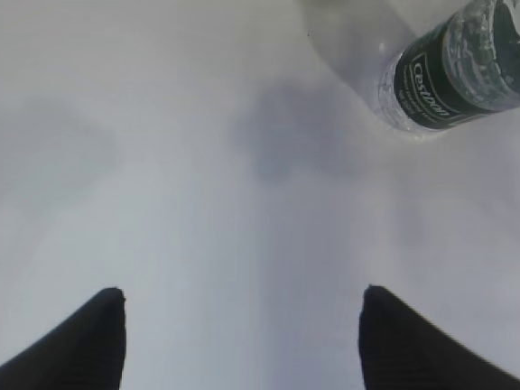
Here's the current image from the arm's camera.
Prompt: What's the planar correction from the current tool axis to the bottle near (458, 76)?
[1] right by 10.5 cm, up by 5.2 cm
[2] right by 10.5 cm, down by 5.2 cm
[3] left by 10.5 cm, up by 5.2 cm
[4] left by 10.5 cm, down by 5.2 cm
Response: [1]

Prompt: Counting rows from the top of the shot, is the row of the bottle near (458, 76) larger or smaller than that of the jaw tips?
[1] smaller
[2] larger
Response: [1]

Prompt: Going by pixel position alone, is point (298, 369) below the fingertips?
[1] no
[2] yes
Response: [2]

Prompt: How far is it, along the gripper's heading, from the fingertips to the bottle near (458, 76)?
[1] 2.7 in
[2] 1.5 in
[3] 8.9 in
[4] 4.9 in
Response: [4]

